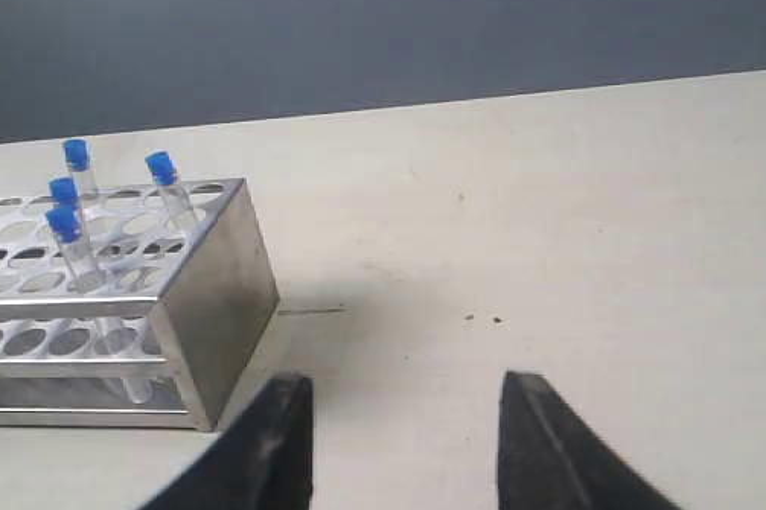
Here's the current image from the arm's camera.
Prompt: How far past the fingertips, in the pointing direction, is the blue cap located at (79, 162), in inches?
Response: Looks like 12.6 inches.

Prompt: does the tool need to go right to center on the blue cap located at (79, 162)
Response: No.

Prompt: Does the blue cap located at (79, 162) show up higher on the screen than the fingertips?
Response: Yes.

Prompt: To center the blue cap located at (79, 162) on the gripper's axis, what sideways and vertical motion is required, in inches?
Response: Shift 7.3 inches to the left and 1.8 inches down.

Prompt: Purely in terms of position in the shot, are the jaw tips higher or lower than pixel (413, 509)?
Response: The jaw tips are higher in the shot.

